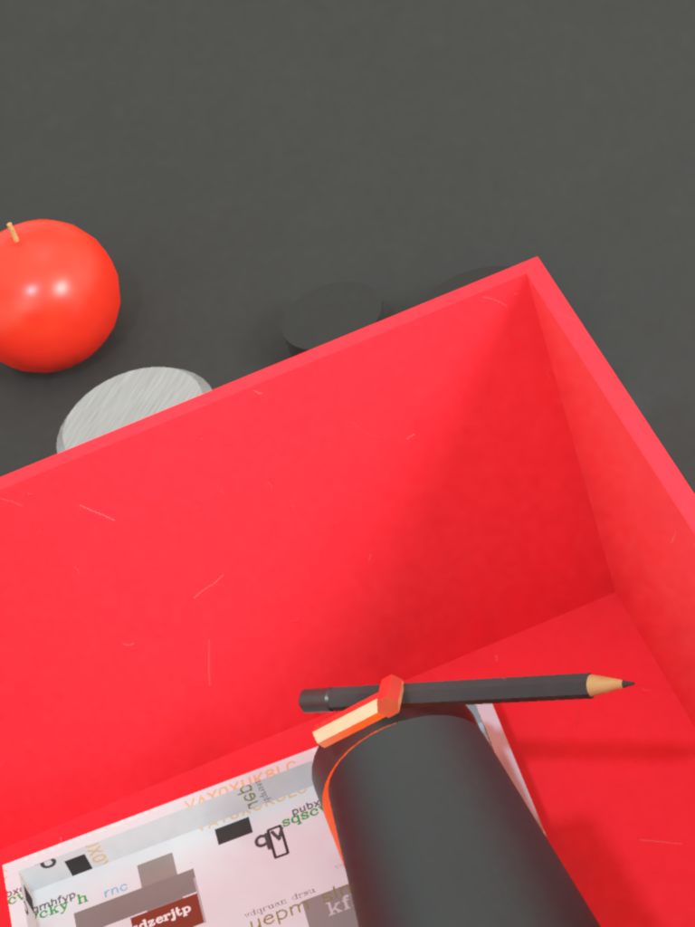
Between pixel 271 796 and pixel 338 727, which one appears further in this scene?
pixel 271 796

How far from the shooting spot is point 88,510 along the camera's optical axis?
0.83m

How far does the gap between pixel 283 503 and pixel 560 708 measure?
0.14m

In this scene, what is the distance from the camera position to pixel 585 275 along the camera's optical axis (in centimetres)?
109.0

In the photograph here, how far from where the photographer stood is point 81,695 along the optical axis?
88.2cm

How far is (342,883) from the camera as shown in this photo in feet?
2.81

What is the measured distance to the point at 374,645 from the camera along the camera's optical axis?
91.0 centimetres

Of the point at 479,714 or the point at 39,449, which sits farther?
the point at 39,449

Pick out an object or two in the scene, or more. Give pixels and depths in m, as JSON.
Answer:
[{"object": "pencil", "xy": [468, 692], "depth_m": 0.798}]

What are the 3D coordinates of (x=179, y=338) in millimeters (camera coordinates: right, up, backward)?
(-83, 62, -1140)

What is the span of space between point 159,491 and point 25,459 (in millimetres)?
282

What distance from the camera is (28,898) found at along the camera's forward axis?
0.88 metres

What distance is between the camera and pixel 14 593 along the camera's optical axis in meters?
0.84

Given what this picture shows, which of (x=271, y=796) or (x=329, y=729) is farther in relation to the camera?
(x=271, y=796)

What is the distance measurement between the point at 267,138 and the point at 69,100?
0.15m

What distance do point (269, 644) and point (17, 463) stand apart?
0.833ft

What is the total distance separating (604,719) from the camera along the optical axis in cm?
88.3

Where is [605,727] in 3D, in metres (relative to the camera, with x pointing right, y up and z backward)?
(0.099, -0.101, -0.880)
